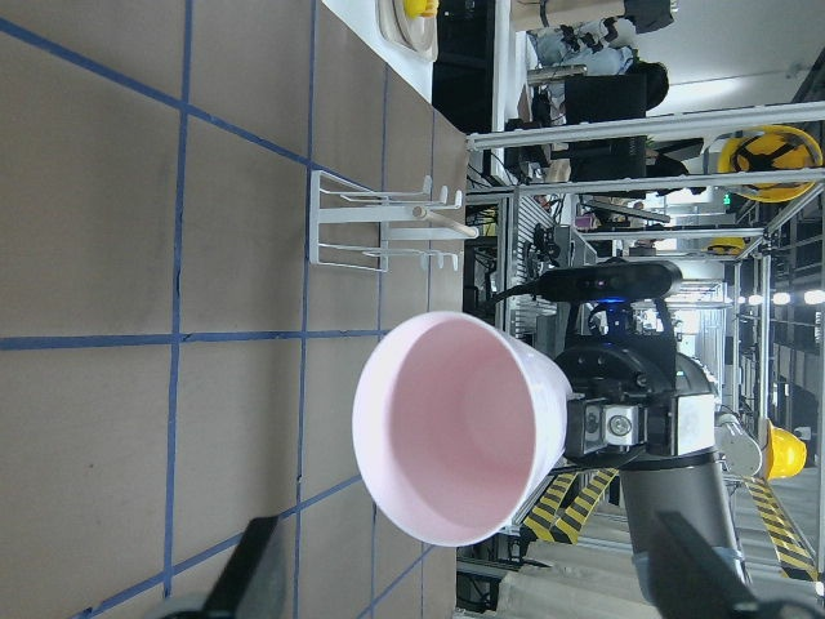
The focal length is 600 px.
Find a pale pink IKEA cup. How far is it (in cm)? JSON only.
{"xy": [459, 412], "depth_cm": 35.5}
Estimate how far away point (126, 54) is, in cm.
57.6
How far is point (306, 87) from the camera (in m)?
0.872
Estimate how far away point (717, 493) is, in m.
0.436
